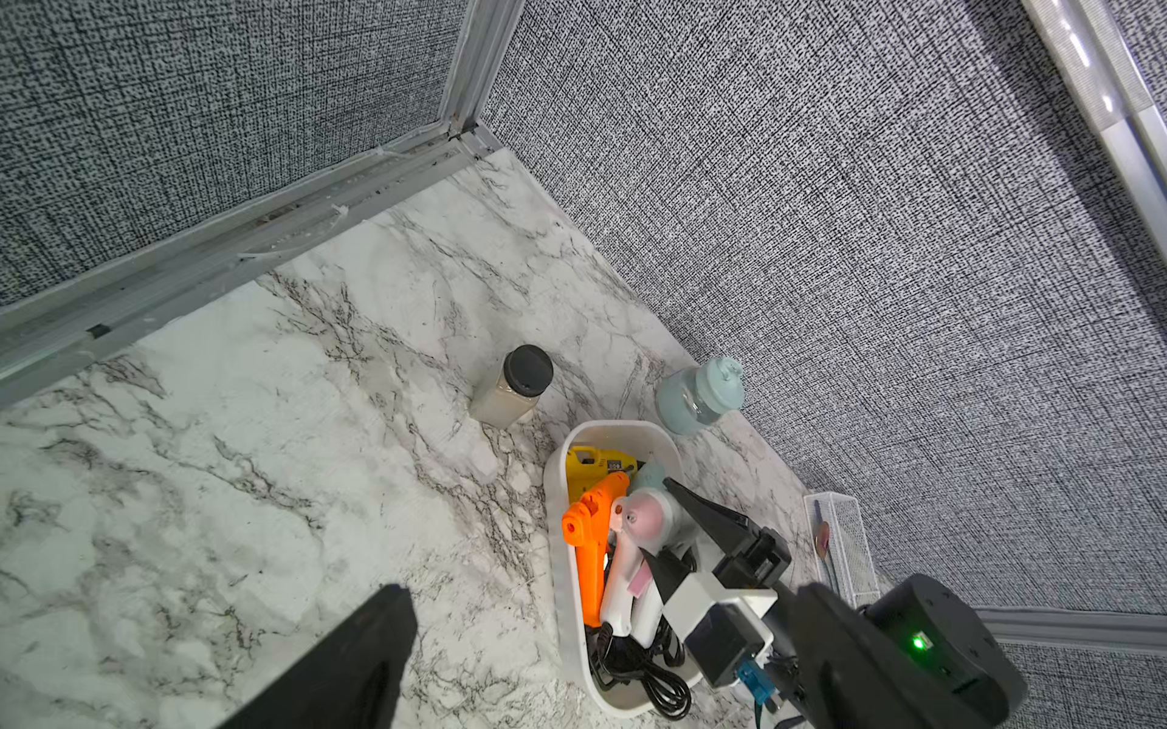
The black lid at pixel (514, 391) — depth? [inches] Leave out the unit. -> 14.0
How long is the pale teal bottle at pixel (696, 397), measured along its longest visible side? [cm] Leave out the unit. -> 11.5
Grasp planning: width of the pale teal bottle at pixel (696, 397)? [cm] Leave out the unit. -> 7.5
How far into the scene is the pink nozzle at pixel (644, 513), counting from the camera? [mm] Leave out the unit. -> 328
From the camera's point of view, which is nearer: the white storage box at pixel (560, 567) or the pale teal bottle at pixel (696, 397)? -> white storage box
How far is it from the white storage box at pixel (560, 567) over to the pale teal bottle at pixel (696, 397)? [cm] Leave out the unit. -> 25.3
